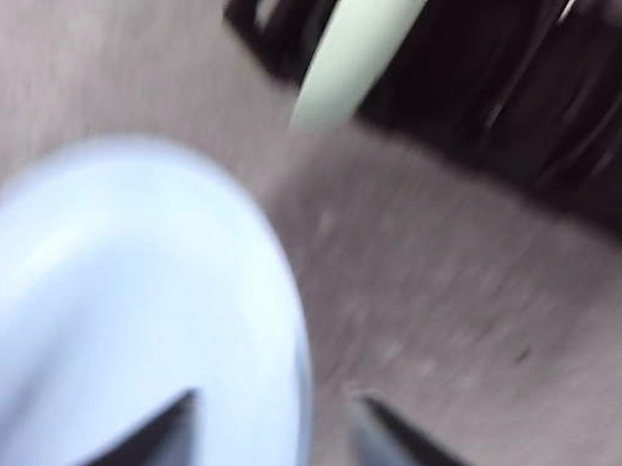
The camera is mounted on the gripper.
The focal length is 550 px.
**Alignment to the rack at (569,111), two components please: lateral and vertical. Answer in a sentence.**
In the wrist camera view, aligning the jaws with the rack at (569,111) takes a move of 16.3 cm right and 5.4 cm up.

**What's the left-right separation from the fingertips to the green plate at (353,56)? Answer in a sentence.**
Lining my fingers up with the green plate at (353,56) takes a sideways move of 2.9 cm right.

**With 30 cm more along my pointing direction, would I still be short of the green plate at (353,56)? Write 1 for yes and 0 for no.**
0

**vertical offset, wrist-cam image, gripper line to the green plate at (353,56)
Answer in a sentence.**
From the hand camera's perspective, the green plate at (353,56) is offset from the gripper centerline by 8.1 cm up.

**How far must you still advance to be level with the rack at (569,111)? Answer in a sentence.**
The axial distance from the jaws to the rack at (569,111) is 21.7 cm.

